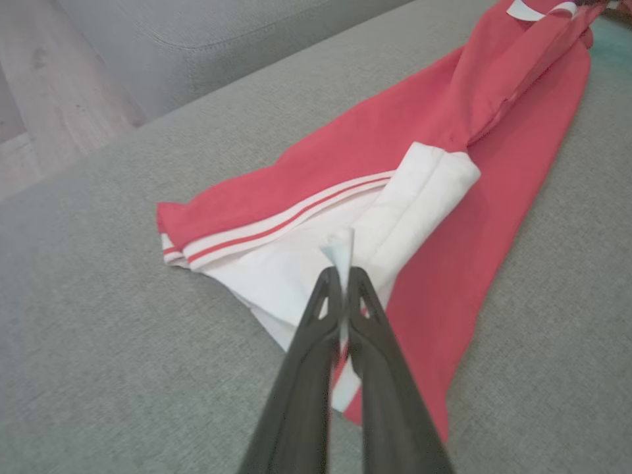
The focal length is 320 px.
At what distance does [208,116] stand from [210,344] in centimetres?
20.2

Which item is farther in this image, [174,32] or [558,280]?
[174,32]

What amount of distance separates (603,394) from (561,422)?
0.097 ft

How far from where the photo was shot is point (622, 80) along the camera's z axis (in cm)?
26.2

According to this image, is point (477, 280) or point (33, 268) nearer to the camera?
point (477, 280)

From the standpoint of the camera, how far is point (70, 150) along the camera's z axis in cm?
82.6

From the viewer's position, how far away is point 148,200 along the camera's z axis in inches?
8.97

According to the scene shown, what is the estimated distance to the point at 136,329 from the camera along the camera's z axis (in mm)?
175

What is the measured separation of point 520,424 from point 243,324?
145 millimetres

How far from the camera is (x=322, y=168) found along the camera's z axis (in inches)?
7.87

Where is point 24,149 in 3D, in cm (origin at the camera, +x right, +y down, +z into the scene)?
(-72.8, -21.8, 83.6)

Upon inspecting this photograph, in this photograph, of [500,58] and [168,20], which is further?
[168,20]

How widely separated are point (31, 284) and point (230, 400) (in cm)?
14.9

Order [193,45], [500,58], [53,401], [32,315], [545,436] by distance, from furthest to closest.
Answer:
[193,45] > [500,58] > [32,315] > [53,401] > [545,436]

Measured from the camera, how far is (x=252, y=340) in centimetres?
16.6

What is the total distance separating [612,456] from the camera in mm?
129

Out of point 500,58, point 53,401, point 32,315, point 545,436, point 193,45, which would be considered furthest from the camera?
point 193,45

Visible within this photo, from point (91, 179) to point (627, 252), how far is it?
1.227 ft

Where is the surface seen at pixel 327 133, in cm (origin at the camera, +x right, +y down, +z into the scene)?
(0.8, -6.8, 21.3)

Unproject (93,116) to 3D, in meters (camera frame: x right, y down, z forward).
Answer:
(-0.587, -0.318, 0.890)

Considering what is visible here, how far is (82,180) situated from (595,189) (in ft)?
1.217

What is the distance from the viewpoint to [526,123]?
220 millimetres

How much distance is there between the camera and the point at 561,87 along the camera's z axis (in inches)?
9.34
